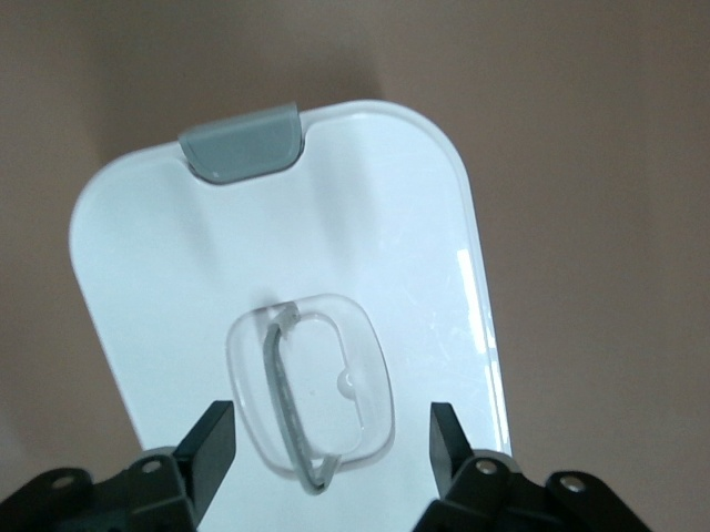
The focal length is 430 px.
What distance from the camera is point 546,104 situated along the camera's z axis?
37.9cm

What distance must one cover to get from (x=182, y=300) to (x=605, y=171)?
1.238ft

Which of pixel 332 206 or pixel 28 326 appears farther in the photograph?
pixel 28 326

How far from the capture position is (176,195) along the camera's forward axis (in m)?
0.240

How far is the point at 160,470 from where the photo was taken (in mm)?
109

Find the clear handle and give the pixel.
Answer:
[284,392]

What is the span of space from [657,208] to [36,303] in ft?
1.951

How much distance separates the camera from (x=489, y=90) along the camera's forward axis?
374 millimetres

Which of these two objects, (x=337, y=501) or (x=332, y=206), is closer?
(x=332, y=206)

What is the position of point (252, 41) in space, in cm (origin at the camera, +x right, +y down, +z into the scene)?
(-8.9, -19.2, 35.7)

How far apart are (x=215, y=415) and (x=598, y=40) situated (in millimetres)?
421

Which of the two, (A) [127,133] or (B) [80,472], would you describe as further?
(A) [127,133]

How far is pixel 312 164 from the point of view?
9.36 inches

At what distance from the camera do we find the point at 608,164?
1.290ft

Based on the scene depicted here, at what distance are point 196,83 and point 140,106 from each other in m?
0.053

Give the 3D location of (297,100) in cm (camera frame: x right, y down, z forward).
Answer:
(-5.2, -14.7, 37.0)

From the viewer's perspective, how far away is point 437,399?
0.279 meters

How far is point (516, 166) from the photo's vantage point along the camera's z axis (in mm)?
390
